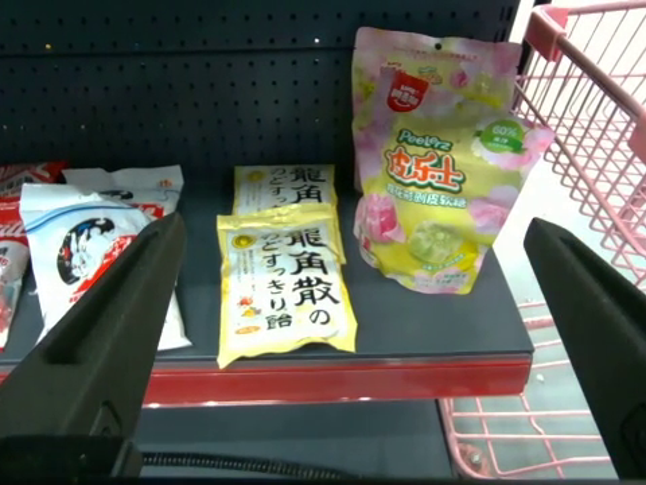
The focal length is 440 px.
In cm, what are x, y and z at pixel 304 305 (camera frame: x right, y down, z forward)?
(-1.8, 5.7, 40.3)

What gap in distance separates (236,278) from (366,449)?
42.7 centimetres

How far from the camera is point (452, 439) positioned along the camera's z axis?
2.291ft

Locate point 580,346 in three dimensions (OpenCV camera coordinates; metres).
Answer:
(0.060, 0.024, 0.102)

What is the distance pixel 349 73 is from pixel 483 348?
0.320 m

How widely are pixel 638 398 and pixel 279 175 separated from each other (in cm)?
48.8

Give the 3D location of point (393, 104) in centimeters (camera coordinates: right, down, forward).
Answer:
(6.3, -12.5, 40.2)

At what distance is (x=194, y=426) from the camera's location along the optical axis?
713 mm

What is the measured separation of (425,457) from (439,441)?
34 millimetres

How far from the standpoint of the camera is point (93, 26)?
0.452 meters

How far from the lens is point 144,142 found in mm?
541

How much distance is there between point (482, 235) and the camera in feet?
1.289

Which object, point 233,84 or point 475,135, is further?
point 233,84

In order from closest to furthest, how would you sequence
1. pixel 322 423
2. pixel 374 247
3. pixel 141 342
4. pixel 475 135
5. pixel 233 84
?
pixel 141 342 → pixel 475 135 → pixel 374 247 → pixel 233 84 → pixel 322 423

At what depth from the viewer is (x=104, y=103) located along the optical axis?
50.6 cm

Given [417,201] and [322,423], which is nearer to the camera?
[417,201]

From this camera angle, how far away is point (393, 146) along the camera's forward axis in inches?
15.46

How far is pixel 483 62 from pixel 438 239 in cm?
18.8

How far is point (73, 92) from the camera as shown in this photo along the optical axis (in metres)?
0.497

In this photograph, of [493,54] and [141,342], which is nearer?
[141,342]

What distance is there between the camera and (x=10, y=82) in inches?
19.18

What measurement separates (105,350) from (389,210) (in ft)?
1.167

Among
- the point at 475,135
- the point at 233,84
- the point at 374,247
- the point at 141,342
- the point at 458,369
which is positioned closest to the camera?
the point at 141,342
